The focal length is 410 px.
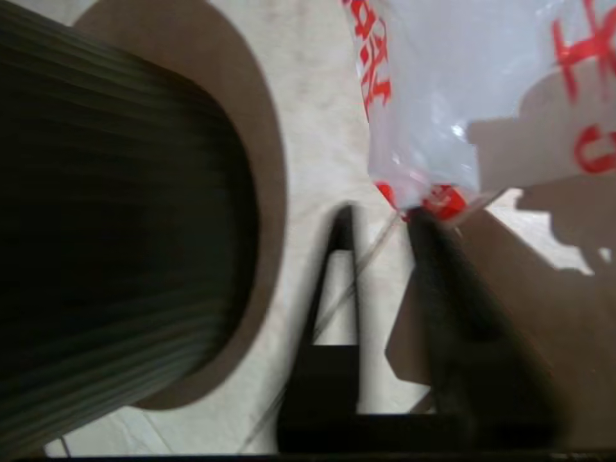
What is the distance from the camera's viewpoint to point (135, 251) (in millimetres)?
164

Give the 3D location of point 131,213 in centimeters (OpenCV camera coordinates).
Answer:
(-6.6, -0.6, 16.3)

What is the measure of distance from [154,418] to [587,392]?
252mm

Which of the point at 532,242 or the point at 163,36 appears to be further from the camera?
the point at 163,36

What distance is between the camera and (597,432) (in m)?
0.14

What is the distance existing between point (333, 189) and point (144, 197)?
81 mm

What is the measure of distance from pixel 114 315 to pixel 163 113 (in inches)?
3.61

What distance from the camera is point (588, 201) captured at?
136 millimetres

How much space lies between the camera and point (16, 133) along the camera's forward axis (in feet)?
0.45

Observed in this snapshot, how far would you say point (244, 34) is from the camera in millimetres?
225

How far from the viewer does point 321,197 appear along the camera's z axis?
0.657 feet

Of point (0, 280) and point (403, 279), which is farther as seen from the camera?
point (403, 279)

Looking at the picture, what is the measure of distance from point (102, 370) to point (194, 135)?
0.360 ft

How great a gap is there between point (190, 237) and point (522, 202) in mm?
138

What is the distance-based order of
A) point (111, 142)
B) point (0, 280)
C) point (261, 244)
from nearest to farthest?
point (0, 280), point (111, 142), point (261, 244)

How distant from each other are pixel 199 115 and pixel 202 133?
0.01 meters

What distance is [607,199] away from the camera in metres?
0.13

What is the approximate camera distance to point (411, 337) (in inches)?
6.95

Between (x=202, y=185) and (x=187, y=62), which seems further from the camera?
(x=187, y=62)

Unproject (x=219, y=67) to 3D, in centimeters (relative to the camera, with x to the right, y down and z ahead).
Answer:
(-4.9, -9.1, 23.6)

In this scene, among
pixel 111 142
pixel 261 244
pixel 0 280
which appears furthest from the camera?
pixel 261 244

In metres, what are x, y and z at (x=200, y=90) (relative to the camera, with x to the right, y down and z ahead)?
(-0.059, -0.078, 0.237)

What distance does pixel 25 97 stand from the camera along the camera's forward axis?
14.2 cm
